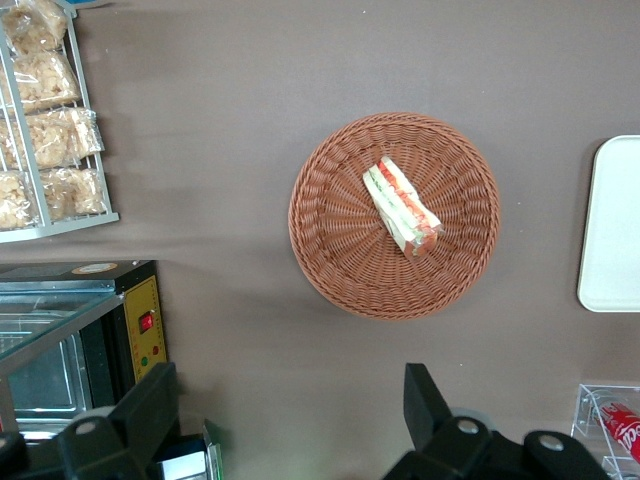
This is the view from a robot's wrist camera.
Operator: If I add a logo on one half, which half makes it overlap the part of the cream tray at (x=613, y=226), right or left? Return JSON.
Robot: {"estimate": "right"}
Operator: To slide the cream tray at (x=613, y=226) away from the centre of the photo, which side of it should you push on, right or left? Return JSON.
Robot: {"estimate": "left"}
